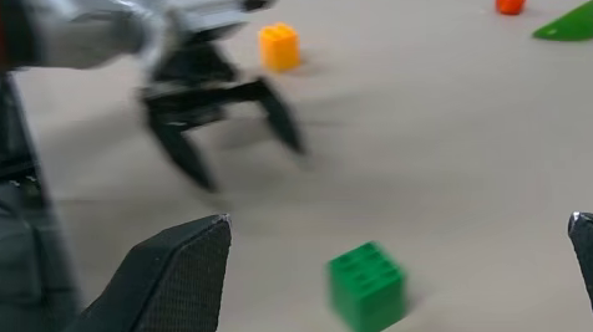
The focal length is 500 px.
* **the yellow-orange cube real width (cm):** 4
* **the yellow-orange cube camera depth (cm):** 50
